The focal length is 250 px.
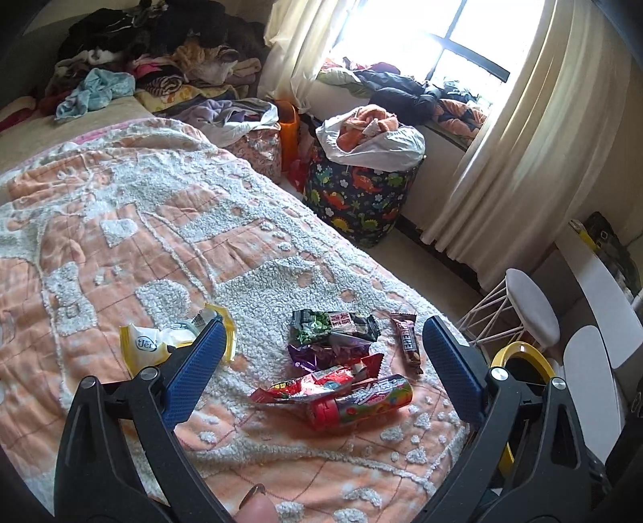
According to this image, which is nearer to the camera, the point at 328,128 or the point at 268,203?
the point at 268,203

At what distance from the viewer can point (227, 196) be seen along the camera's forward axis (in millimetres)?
323

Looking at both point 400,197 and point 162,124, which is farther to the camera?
point 400,197

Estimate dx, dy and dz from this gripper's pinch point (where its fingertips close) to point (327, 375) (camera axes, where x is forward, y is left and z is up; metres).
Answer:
(0.048, -0.005, -0.059)

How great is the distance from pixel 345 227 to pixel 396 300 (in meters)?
0.911

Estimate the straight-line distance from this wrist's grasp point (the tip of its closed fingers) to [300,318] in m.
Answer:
0.103

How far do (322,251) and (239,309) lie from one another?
0.132m

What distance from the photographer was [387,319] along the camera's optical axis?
11.19 inches

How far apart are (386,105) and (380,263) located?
2.851 feet

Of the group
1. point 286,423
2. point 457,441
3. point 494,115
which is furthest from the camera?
point 494,115

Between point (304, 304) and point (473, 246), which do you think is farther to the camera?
point (473, 246)

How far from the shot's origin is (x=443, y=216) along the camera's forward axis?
114.4 cm

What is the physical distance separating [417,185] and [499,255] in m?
0.609

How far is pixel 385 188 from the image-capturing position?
1.014 meters

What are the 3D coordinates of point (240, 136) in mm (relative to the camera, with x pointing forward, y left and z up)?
(1020, 377, 559)

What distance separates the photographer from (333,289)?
28.5 cm

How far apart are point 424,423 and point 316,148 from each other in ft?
3.825

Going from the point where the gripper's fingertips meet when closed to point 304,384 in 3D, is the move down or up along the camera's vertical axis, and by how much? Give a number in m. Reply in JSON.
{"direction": "down", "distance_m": 0.061}

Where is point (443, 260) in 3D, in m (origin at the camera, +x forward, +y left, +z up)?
(1.380, -0.745, -0.022)

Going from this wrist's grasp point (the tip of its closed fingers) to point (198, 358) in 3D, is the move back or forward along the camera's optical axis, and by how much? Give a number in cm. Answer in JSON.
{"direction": "back", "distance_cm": 5.1}

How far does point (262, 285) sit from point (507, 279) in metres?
0.849

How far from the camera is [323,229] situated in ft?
1.182

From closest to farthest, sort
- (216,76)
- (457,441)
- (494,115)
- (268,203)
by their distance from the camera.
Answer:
(457,441) → (268,203) → (494,115) → (216,76)

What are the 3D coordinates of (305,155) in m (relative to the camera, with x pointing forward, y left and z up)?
(1.445, 0.096, 0.620)

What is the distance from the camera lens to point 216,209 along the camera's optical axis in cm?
30.0

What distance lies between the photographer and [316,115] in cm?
146.3

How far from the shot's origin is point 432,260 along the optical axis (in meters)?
1.379
